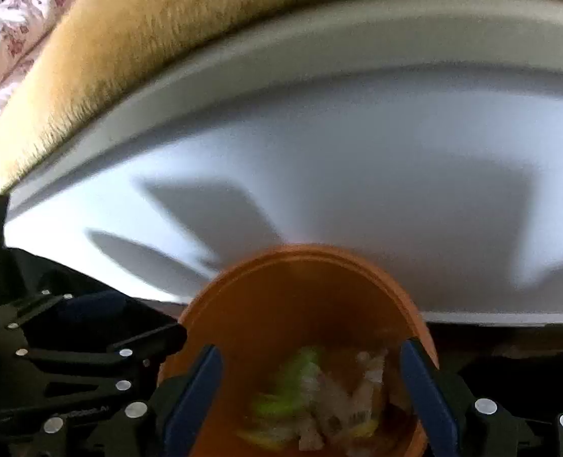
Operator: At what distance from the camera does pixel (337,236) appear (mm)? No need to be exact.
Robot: around 239 mm
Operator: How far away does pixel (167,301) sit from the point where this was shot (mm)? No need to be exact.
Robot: around 524 mm
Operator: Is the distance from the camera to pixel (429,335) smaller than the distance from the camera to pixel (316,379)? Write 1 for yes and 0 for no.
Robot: 1
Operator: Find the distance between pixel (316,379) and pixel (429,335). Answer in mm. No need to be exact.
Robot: around 216 mm
